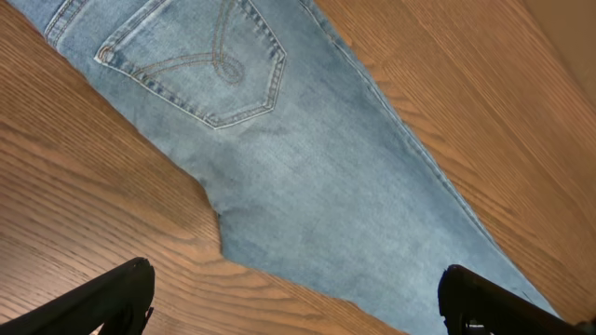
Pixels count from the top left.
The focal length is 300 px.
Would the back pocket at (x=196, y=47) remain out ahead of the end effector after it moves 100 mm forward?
Yep.
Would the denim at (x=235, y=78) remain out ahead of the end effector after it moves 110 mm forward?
Yep.
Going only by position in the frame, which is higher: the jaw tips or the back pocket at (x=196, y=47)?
The back pocket at (x=196, y=47).
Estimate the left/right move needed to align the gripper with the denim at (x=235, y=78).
7 cm left.
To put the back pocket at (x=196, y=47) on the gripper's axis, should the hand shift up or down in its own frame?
Up.
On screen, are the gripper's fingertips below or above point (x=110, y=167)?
Below.
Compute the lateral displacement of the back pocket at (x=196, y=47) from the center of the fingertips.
10 cm left.
